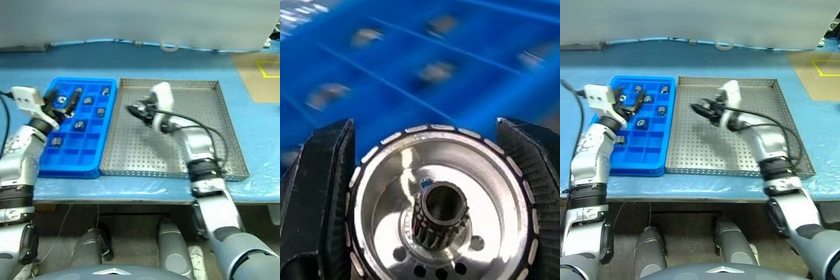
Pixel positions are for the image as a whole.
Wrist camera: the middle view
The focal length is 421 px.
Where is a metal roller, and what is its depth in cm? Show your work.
Position in the image: (440, 224)
Endpoints: (348, 223), (536, 223)
Apparent span = 536 - 348 = 188 px
Actual span: about 3.4 cm
Distance from the camera = focal length * actual span / apparent span = 421 * 3.4 / 188 = 7.6 cm
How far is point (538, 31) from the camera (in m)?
0.29
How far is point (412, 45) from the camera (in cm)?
33.4
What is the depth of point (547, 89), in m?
0.21
